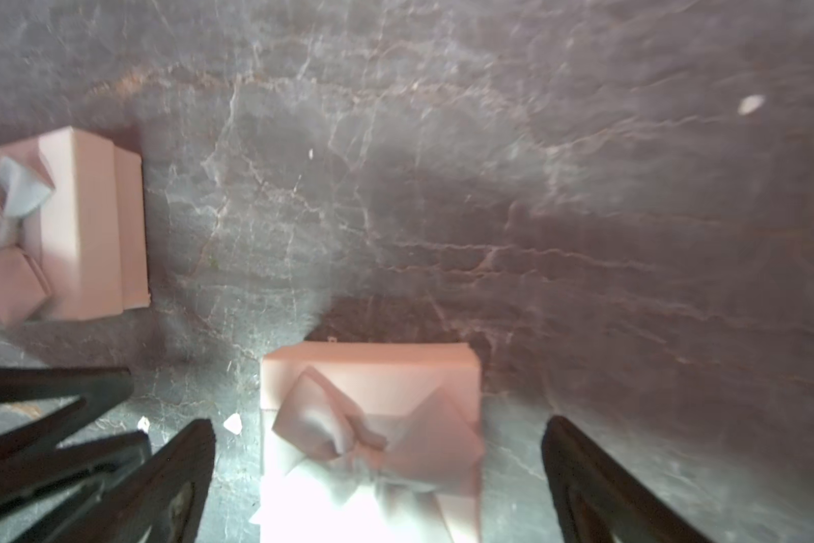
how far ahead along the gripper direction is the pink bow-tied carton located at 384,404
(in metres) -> About 0.014 metres.
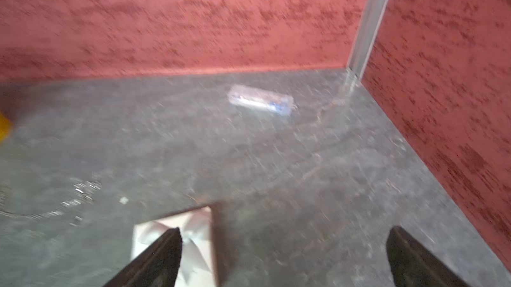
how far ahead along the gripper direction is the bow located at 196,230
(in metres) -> About 0.081 metres.
